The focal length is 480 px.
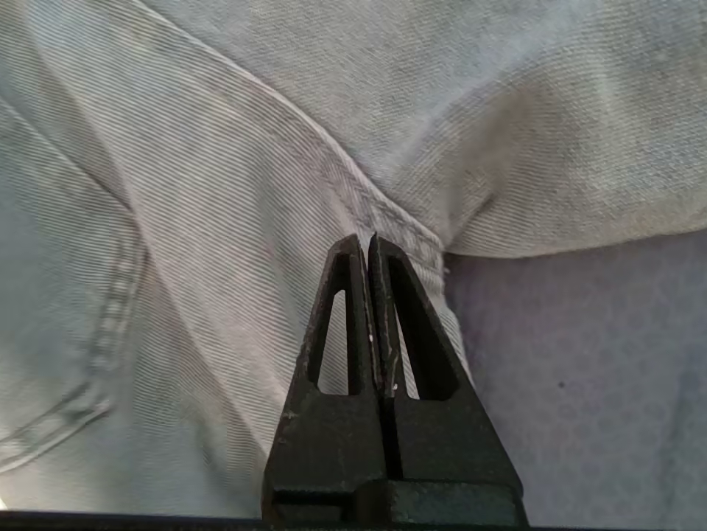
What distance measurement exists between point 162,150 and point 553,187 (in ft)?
0.395

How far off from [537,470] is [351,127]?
0.451ft

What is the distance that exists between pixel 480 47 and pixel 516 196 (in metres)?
0.043

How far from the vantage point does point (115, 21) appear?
151 mm

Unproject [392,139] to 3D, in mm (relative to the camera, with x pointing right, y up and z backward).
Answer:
(11, 36, -138)

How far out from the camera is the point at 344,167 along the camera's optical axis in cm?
14.2

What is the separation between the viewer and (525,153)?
0.441 ft

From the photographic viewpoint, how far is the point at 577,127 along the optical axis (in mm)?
128

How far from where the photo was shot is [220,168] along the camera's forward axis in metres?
0.147

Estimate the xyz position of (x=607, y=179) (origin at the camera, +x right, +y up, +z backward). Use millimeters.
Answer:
(69, 23, -132)

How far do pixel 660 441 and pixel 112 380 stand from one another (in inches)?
7.54

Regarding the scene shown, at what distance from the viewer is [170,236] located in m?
0.152

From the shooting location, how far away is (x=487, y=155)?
0.135 m

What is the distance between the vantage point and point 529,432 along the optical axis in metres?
0.174

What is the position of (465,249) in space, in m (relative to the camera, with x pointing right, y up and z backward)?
(0.035, 0.005, -0.154)

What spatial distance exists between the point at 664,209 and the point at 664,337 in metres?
0.050

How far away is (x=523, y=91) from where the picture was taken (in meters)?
0.125

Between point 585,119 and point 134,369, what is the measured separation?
0.165 m
